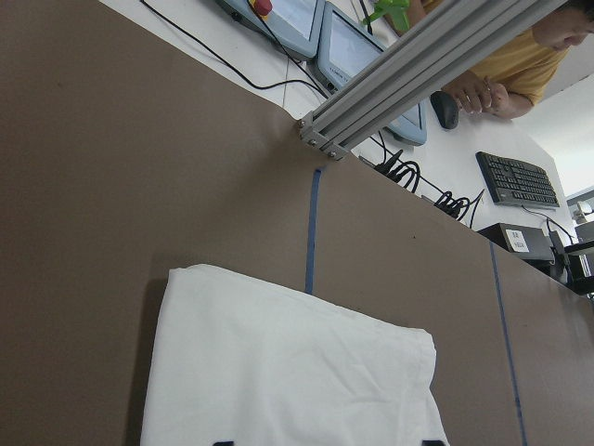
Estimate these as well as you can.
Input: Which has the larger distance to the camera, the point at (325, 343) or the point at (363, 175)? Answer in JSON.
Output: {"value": "point at (363, 175)"}
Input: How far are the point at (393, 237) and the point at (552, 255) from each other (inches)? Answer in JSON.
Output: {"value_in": 26}
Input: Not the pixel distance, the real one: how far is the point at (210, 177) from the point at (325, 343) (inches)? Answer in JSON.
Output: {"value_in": 8}
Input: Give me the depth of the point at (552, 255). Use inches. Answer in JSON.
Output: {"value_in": 41}
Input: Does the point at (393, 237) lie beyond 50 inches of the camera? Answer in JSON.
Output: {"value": false}
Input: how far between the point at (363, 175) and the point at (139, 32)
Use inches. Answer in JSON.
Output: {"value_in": 13}
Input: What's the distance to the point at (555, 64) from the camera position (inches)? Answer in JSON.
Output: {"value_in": 48}
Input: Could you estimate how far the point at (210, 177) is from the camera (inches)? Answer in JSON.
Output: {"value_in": 17}
